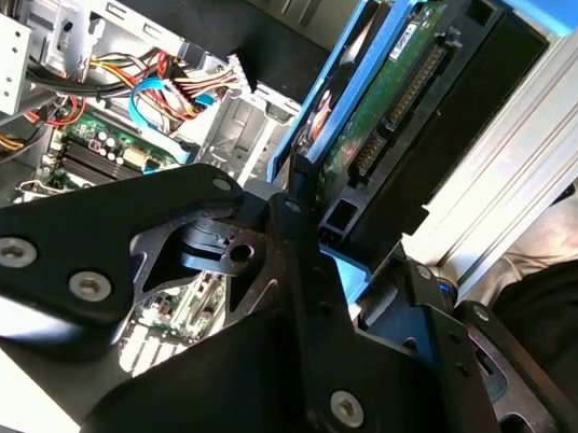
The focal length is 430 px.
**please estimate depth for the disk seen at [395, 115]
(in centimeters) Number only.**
11.2

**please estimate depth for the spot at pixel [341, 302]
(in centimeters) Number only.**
8.7

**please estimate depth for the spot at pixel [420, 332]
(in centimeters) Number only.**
9.9

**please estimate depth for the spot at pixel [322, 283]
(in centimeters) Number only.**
9.0

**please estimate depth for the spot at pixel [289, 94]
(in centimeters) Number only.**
26.1

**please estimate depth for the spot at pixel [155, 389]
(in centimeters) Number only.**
6.2

